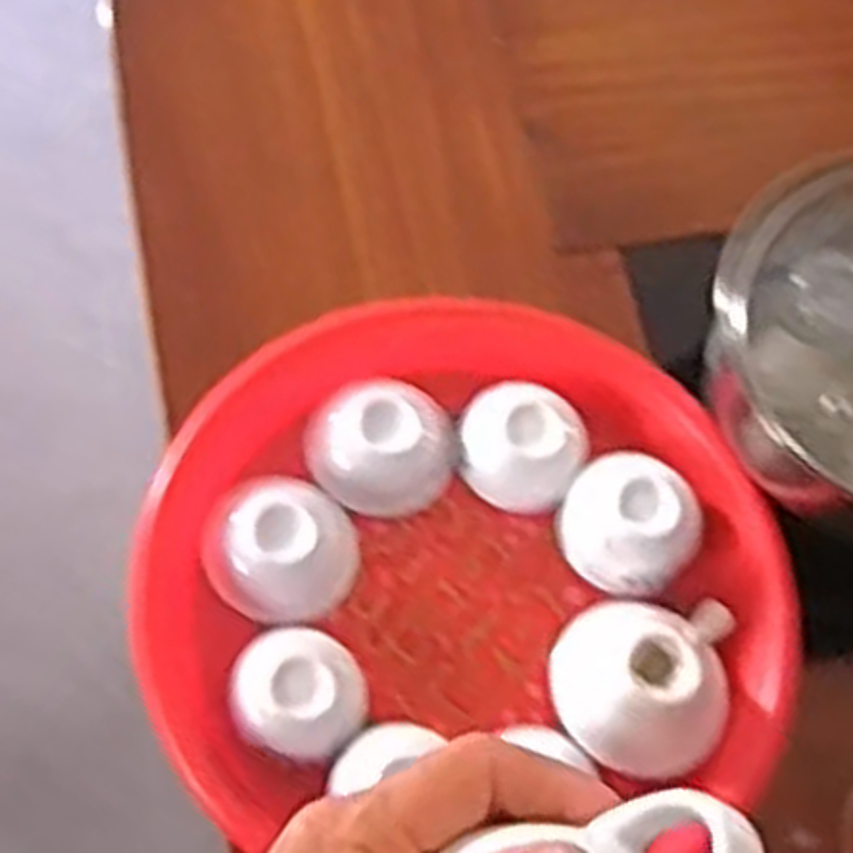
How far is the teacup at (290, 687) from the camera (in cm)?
56.8
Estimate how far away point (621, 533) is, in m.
0.574
